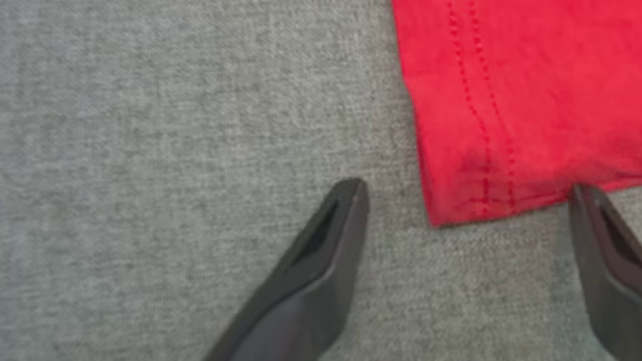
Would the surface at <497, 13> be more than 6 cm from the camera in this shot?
Yes
